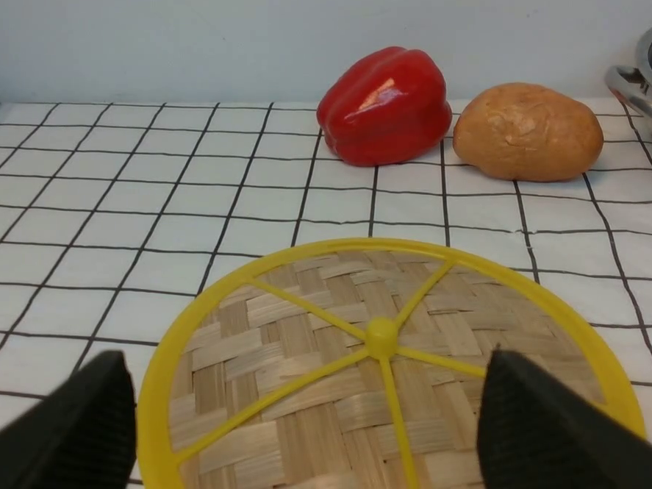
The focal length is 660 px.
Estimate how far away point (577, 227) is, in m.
0.401
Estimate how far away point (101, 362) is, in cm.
10.9
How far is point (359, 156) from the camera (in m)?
0.463
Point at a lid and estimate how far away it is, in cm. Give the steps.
Location: (335, 305)
Opposite edges: (149, 363), (620, 363)
Size in the image = 620 − 149 = 471 px
Physical size ≈ 21.5 cm
Distance from the camera = focal length × physical size ÷ size in the image = 660 × 21.5 ÷ 471 = 30.1 cm
